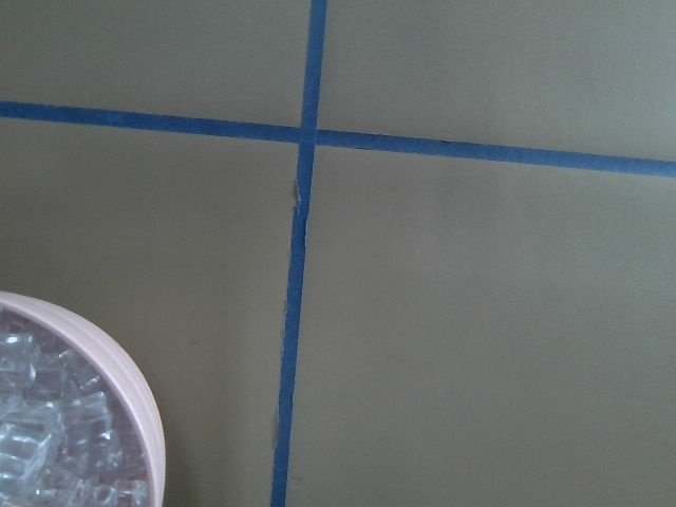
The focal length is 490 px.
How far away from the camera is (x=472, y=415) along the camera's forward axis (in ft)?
1.08

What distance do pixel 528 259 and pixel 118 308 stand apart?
27.1 centimetres

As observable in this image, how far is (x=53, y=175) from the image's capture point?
0.31 meters

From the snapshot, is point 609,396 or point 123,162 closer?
point 123,162

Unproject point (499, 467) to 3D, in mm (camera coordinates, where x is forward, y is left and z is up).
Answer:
(334, -110, -148)

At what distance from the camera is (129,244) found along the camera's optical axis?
0.31 metres

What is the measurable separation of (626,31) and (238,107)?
0.26 metres

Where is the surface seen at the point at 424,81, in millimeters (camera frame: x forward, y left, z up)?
(312, -55, 109)

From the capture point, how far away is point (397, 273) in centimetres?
32.1

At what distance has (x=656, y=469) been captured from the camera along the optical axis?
0.34m

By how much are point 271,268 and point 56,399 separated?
0.455 ft

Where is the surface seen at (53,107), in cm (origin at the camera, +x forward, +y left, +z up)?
(30.5, 17.9, 9.1)

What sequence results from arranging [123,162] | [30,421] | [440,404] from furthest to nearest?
[440,404] → [123,162] → [30,421]

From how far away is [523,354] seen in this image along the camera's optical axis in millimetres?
329

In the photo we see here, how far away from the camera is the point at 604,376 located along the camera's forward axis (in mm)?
332

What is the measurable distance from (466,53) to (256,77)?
13.5cm

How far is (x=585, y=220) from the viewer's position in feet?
1.06

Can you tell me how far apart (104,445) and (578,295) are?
30.2cm

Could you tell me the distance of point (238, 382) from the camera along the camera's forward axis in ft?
1.06

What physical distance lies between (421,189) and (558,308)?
123 mm

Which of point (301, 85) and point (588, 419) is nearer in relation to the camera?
point (301, 85)

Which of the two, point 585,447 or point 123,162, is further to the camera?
point 585,447

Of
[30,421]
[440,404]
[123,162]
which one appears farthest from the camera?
[440,404]
